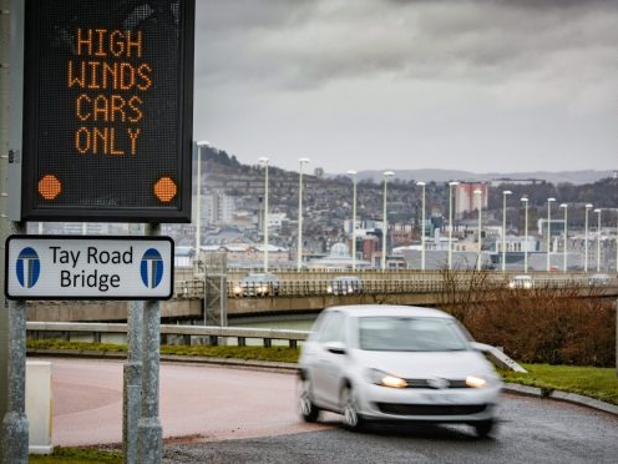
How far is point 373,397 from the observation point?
17.2 m

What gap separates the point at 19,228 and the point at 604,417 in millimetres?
13346

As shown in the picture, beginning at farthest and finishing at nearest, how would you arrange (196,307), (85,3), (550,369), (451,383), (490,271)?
(196,307)
(490,271)
(550,369)
(451,383)
(85,3)

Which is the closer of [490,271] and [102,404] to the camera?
[102,404]

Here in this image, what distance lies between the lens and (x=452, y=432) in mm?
18476

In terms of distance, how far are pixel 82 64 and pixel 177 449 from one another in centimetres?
821

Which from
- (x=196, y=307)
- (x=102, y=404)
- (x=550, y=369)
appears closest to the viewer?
(x=102, y=404)

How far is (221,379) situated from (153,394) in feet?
60.6

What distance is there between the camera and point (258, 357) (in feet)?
107

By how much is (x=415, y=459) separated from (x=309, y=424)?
403cm

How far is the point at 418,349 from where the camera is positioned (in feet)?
59.3

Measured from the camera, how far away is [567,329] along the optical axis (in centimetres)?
3552

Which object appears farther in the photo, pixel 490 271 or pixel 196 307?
pixel 196 307

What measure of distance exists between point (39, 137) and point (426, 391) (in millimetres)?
9187

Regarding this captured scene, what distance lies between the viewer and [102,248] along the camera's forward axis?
29.2 feet

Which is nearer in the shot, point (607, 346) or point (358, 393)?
point (358, 393)

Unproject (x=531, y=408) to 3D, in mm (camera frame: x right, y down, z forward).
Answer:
(3446, 2732, 21684)

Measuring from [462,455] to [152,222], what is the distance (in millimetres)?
7770

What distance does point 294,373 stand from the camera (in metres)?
29.5

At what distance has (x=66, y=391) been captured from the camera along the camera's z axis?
24.6m

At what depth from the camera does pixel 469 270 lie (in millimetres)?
50521

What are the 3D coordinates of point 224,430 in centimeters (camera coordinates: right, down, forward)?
(-110, 261, 1834)

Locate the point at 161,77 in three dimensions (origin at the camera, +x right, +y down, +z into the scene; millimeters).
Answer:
(-926, -965, 8770)
